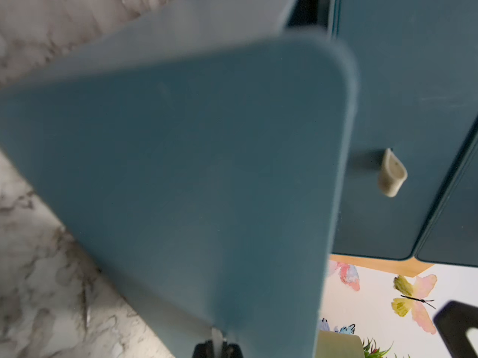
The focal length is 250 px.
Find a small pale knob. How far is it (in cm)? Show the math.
Location: (393, 173)
Endpoints: (388, 196), (397, 158)
Apparent span = √((397 − 388)² + (196 − 158)²) = 39 px
Real span ≈ 2.2 cm
Depth = focal length × real span / apparent span = 250 × 2.2 / 39 = 14.1 cm
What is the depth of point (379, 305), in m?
0.582
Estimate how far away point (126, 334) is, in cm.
10.6
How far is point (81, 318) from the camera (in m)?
0.084
